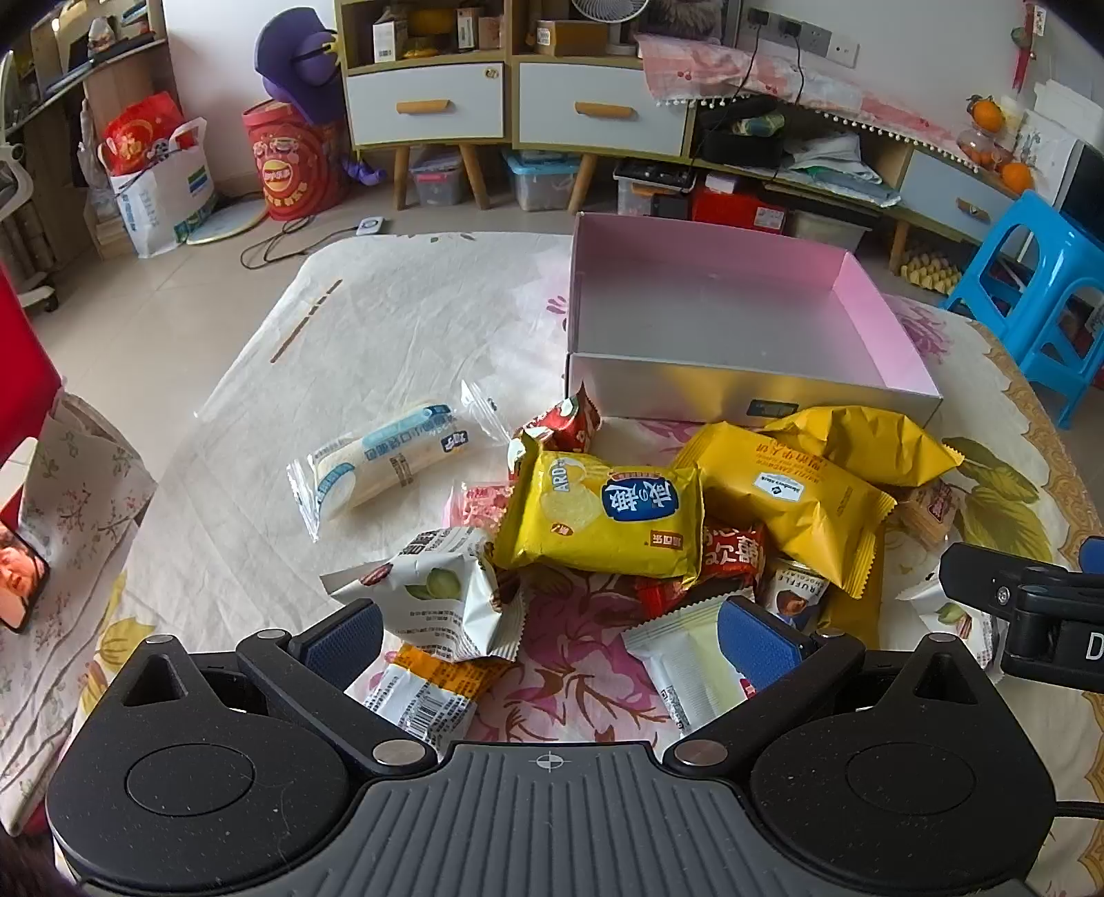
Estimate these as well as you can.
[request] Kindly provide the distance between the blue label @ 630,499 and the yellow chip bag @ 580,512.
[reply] about 2.2 centimetres
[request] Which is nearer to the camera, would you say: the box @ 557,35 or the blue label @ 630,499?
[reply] the blue label
